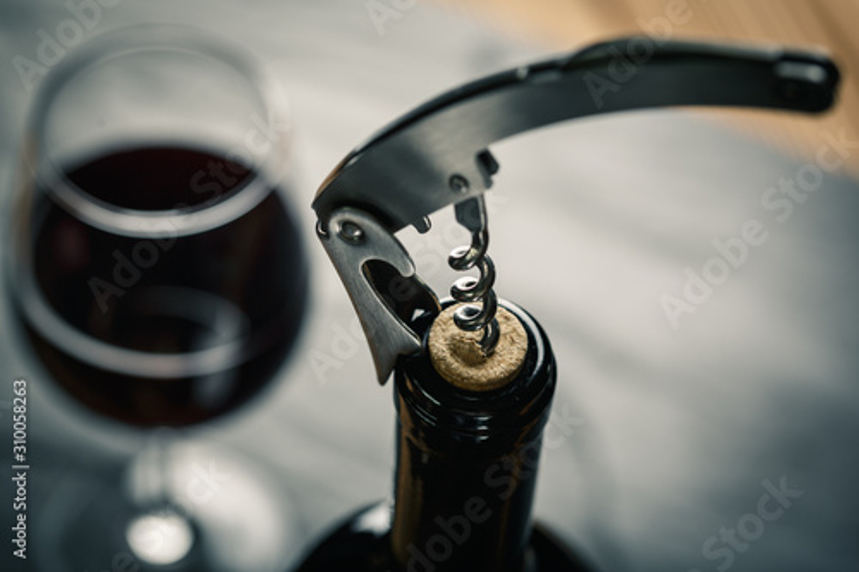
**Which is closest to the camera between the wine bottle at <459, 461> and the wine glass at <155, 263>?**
The wine bottle.

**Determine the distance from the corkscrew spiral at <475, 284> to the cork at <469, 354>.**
1.4 cm.

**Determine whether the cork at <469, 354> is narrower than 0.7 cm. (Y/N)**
N.

